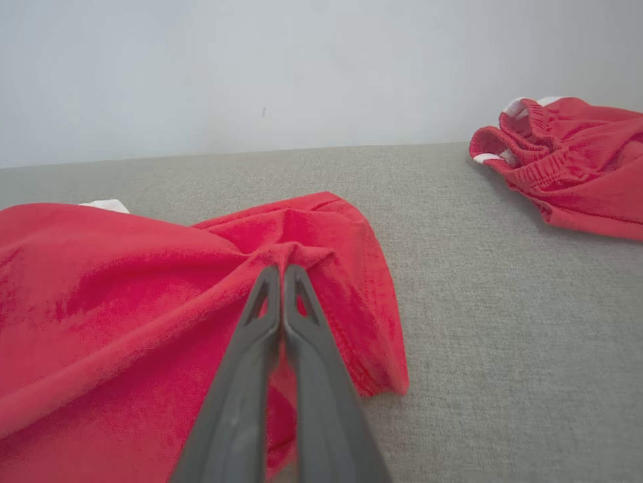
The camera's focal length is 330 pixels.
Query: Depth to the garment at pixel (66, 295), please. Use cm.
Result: 17.0
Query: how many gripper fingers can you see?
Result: there are two gripper fingers in view.
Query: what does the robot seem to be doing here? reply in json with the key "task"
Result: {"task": "picking up or handling a piece of red clothing"}
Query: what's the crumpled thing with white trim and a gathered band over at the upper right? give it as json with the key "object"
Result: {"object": "red garment"}
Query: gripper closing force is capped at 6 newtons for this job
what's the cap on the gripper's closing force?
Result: the closing force is capped at 6 newtons.
